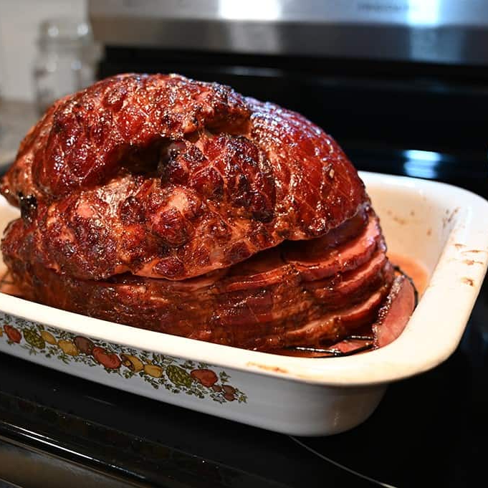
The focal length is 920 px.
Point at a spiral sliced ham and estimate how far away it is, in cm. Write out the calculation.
Pixel: (198, 218)
Edges: (11, 168), (413, 303)
Span in the image = √((413 - 11)² + (303 - 168)²) = 424 px
True span ≈ 25.1 cm
Distance = focal length · true span / span in the image = 920 · 25.1 / 424 = 54.5 cm
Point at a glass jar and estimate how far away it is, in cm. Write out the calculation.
Pixel: (62, 60)
Edges: (43, 112), (76, 19)
Span in the image = √((76 - 43)² + (112 - 19)²) = 99 px
True span ≈ 11.8 cm
Distance = focal length · true span / span in the image = 920 · 11.8 / 99 = 109.7 cm
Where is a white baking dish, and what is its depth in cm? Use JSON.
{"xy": [236, 370], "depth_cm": 47.6}
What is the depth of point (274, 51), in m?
0.85
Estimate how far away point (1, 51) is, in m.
1.19
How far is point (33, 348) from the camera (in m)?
0.54
